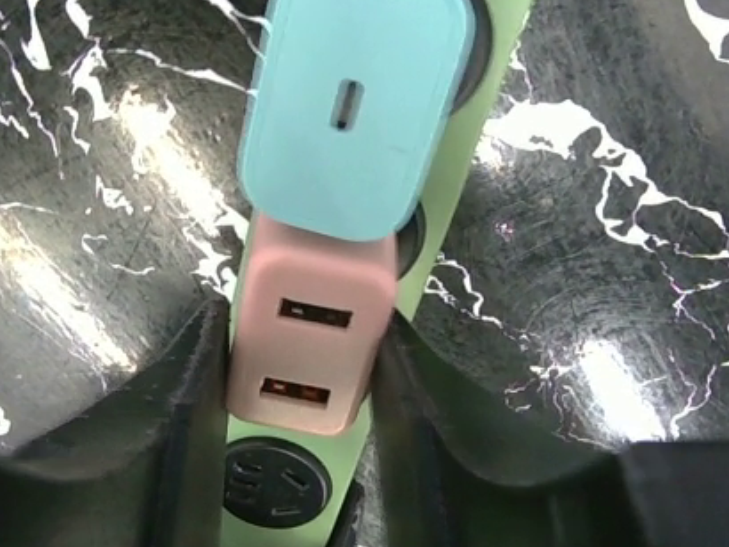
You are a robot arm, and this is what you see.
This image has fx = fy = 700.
Does the spot at (x=89, y=210) appear closer to the camera than the spot at (x=424, y=228) in this picture?
A. No B. Yes
A.
For this image, is the spot at (x=646, y=54) less than 30cm away from the camera?
A. No B. Yes
B.
Is the spot at (x=292, y=523) more in the foreground than the spot at (x=157, y=400)?
A. No B. Yes
A.
